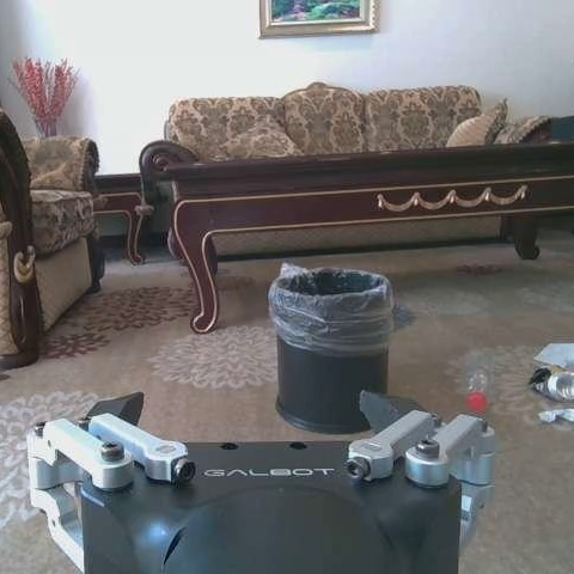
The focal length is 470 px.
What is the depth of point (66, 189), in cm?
183.7
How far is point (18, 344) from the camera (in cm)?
123.9
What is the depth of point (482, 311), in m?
1.50
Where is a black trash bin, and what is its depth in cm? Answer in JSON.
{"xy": [331, 313], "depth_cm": 80.8}
